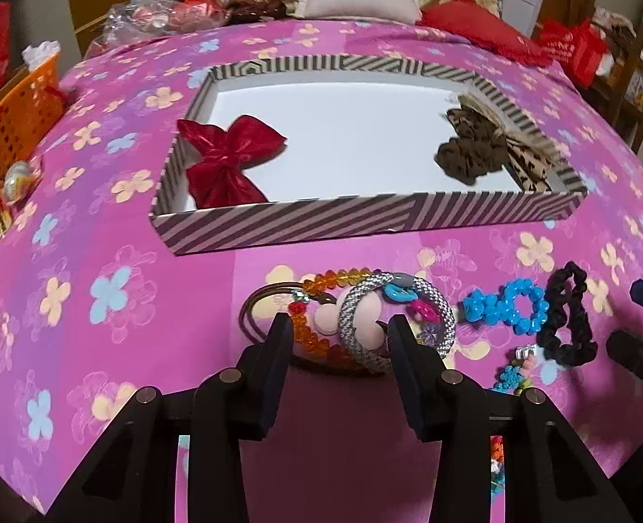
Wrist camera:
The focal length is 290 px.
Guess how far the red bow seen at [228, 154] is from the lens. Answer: 18.4 centimetres.
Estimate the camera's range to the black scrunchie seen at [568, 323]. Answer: 14.3 centimetres.
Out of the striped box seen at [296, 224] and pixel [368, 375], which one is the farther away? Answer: The striped box seen at [296, 224].
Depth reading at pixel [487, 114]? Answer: 21.6 centimetres.
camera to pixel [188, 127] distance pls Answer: 17.5 centimetres.
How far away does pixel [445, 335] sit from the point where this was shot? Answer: 13.1 centimetres.
